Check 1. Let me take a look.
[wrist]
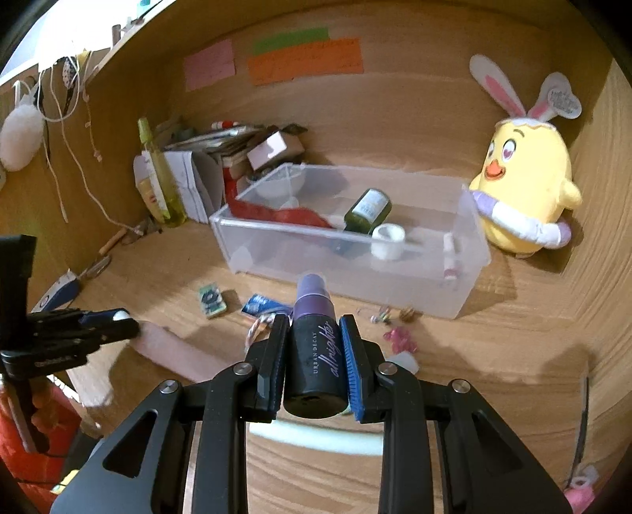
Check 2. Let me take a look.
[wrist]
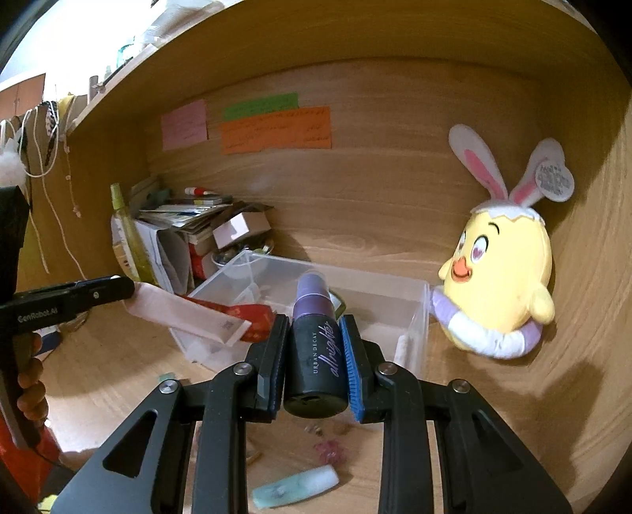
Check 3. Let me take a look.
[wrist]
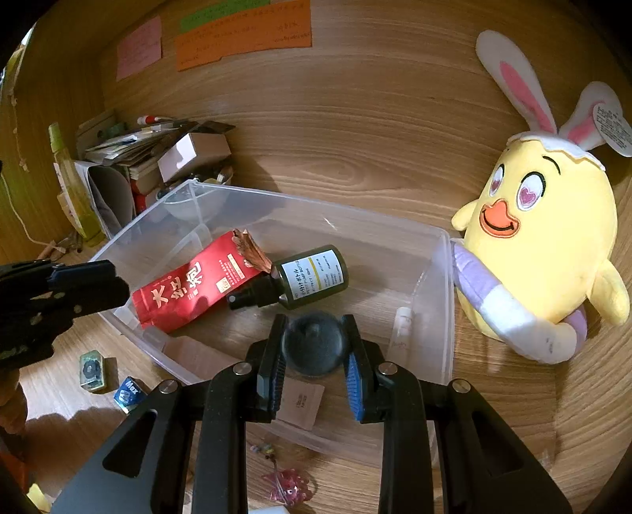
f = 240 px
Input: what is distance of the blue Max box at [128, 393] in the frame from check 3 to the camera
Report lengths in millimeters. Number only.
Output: 133
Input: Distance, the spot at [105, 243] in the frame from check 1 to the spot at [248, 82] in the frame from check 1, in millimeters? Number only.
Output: 444
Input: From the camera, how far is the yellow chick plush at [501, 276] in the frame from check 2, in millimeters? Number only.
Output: 184
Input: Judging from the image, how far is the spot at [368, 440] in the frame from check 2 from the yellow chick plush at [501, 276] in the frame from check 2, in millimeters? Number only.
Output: 200
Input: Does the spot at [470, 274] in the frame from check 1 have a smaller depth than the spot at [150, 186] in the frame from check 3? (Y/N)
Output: Y
